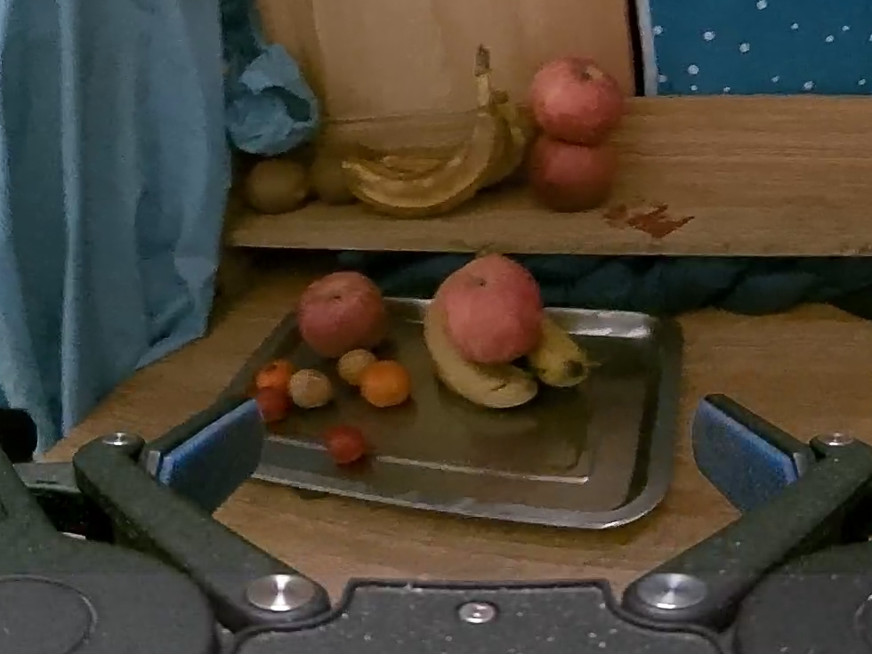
Which way sideways should the tray at pixel (585,456) move so that it sits halfway across the photo horizontally?
Answer:
left
For grasp planning: is the width of the pink apple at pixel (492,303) less than 8.5 cm? (yes/no)
Answer:
yes
To land on the pink apple, should the tray at pixel (585,456) move up or down on screen?
Answer:
up
If the robot picked up the orange at pixel (383,380), which horizontal direction would it need to carry it to reach the tray at pixel (585,456)?
Answer:
right
